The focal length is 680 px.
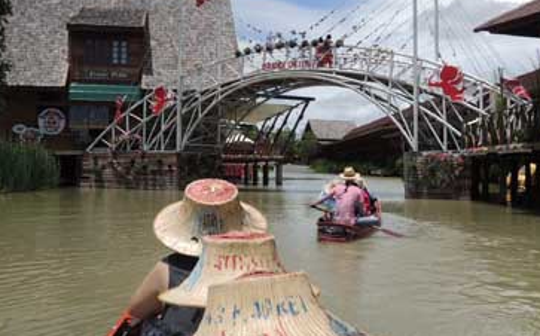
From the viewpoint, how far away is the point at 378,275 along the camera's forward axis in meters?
9.70

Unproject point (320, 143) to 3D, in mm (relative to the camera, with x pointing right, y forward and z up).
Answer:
(5312, 71463, 2604)

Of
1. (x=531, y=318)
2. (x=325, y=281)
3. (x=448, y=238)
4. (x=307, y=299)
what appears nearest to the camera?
(x=307, y=299)

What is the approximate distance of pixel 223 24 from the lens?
3993cm

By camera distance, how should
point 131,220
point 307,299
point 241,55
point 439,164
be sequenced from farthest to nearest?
point 241,55 > point 439,164 > point 131,220 > point 307,299

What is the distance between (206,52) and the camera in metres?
38.5

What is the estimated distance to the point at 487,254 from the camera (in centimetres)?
1162

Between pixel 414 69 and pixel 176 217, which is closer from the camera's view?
pixel 176 217

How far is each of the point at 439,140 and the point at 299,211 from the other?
22.2 feet

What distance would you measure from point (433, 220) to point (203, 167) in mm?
19876

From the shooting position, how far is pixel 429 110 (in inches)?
1003

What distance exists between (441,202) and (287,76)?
32.7ft

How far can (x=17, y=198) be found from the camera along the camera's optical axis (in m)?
24.5

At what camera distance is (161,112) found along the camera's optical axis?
34574 mm

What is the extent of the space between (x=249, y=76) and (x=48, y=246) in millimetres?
20599

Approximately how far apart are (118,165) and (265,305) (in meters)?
32.1

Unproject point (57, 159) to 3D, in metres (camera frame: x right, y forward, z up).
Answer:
(-11.63, 36.49, 0.45)

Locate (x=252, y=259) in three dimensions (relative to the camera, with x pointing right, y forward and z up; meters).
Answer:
(-0.10, 3.70, -0.50)

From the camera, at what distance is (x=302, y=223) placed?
17.4 m

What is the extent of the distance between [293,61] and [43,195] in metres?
12.0

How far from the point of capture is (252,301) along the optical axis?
3.16 metres

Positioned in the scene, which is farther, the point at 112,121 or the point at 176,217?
the point at 112,121

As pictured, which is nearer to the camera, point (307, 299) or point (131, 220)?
point (307, 299)
